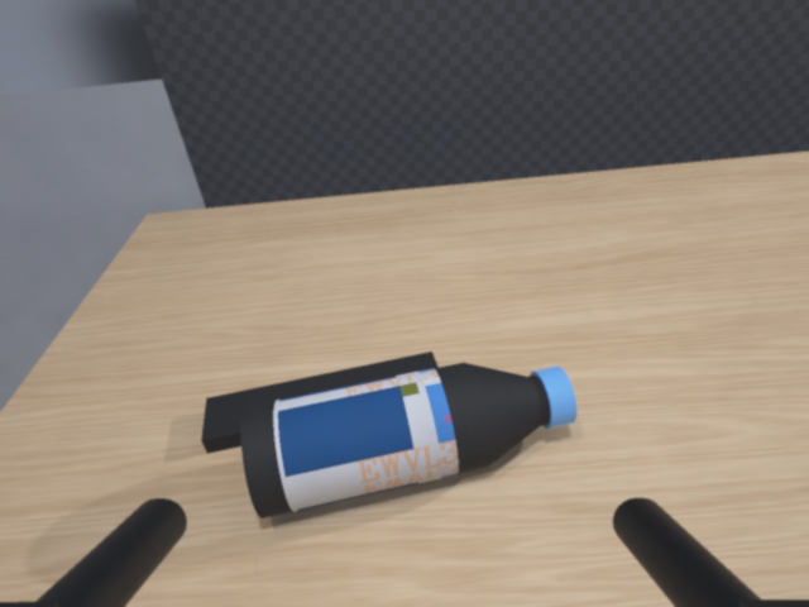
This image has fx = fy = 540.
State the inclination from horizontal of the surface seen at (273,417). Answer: 2°.
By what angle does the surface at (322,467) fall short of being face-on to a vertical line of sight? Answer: 60°.
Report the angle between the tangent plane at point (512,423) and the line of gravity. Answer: 25°.
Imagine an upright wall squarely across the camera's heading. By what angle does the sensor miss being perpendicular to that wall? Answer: 53°.
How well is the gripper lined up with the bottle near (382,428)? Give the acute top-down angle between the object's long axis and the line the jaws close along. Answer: 11°.
